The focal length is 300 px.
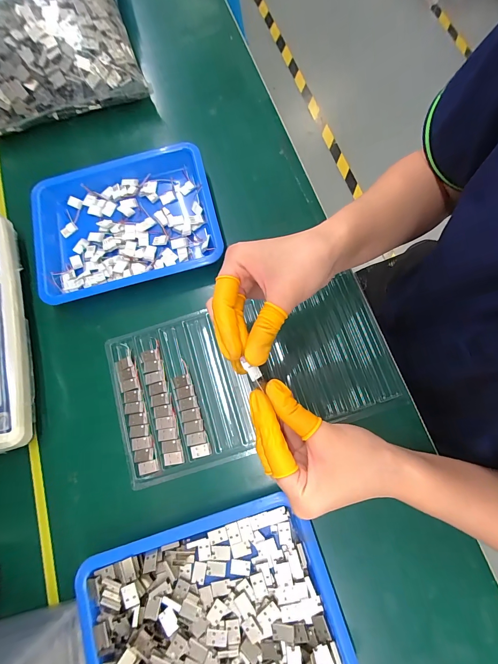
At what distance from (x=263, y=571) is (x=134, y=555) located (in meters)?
0.117

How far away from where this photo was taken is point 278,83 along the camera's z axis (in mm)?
1428

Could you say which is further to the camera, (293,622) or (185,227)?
(185,227)

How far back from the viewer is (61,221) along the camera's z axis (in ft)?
1.319

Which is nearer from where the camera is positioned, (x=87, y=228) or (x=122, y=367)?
(x=122, y=367)

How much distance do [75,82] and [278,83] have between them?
52.91 inches

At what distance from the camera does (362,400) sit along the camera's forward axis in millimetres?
303

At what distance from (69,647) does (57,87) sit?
0.605 m

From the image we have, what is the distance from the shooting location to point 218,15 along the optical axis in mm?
480

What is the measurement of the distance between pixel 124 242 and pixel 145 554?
13.15 inches

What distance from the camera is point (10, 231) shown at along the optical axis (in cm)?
37.8

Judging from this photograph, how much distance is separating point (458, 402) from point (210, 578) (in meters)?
0.273

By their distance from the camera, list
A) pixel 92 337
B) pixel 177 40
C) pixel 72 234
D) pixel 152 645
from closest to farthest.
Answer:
pixel 152 645 < pixel 92 337 < pixel 72 234 < pixel 177 40

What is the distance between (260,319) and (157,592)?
0.252 meters

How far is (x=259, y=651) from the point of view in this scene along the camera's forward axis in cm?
24.7

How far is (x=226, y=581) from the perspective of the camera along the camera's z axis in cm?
26.8

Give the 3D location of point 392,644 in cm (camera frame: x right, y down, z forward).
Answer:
(12.7, 27.8, 25.4)

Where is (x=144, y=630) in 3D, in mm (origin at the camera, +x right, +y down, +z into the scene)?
(-89, 257, 249)

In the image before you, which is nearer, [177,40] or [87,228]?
[87,228]

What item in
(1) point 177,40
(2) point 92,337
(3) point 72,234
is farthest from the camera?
(1) point 177,40

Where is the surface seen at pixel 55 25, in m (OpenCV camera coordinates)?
(-0.233, -0.369, 0.391)

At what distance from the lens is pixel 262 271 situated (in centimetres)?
22.7

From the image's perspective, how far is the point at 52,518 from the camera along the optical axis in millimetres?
301
